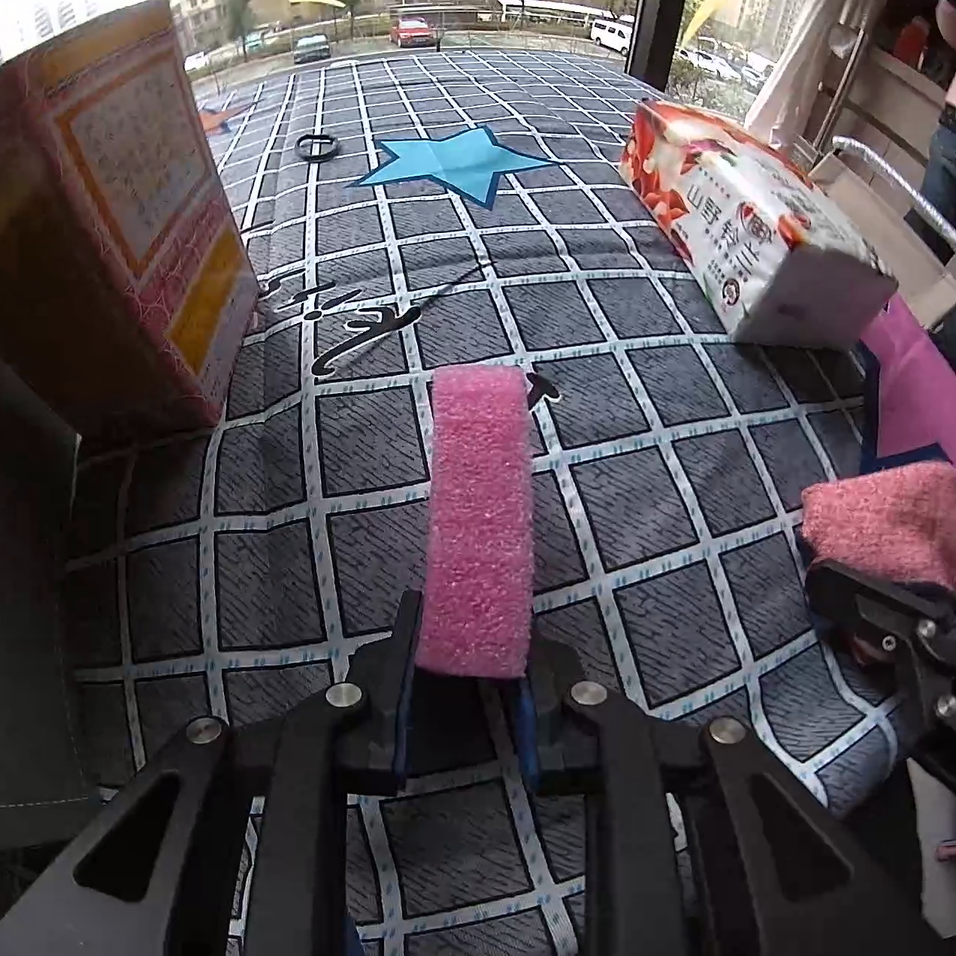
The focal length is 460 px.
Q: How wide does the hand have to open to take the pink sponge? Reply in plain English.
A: The pink sponge is roughly 2.1 centimeters across.
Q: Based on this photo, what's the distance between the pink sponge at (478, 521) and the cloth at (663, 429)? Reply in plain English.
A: The direct distance between the pink sponge and the cloth works out to 9.5 centimeters.
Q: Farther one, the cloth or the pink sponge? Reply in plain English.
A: From the camera's viewpoint, the farther of the cloth and the pink sponge is the cloth.
